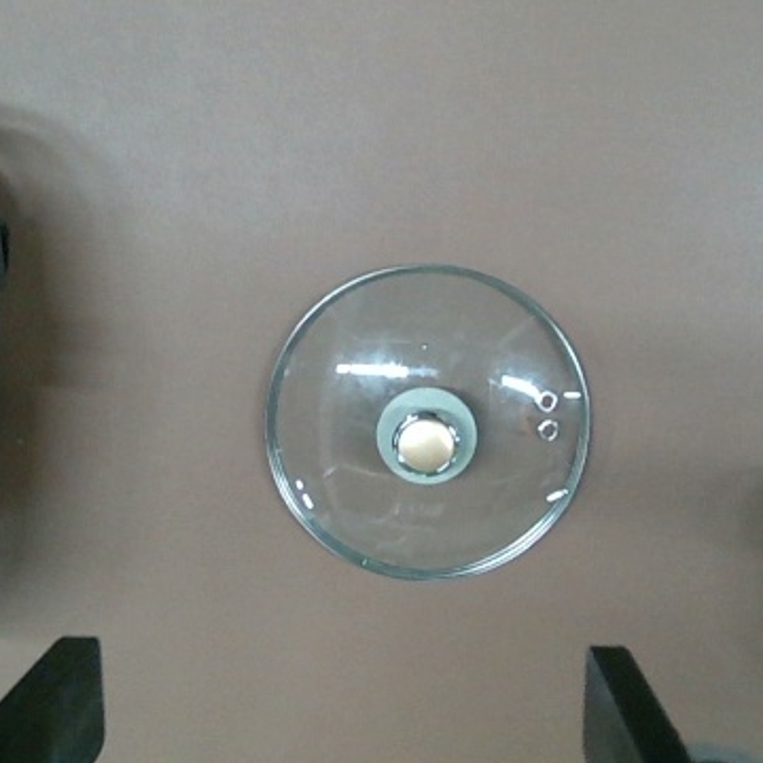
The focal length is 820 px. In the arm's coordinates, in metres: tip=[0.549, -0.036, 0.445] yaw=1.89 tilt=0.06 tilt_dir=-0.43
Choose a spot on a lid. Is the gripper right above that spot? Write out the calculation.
Lid: pixel (427, 418)
Going straight down, the gripper lands at: (410, 381)
Offset right in the picture ≈ 0.013 m
Offset up in the picture ≈ -0.019 m
Picture right, in the arm's axes = (cos(yaw), sin(yaw)) = (cos(1.89), sin(1.89)) = (-0.314, 0.949)
Picture up, in the arm's axes = (-sin(yaw), cos(yaw)) = (-0.949, -0.314)
Move = offset right × picture right + offset up × picture up = 0.013 × (-0.314, 0.949) + (-0.019) × (-0.949, -0.314) = (0.014, 0.018) m
Target = tip + move = (0.549, -0.036) + (0.014, 0.018) = (0.563, -0.018) m
Distance to move = √(0.014² + 0.018²) = 0.023 m
Lined up (within 0.02 m)? 0.023 ≥ 0.02, so no
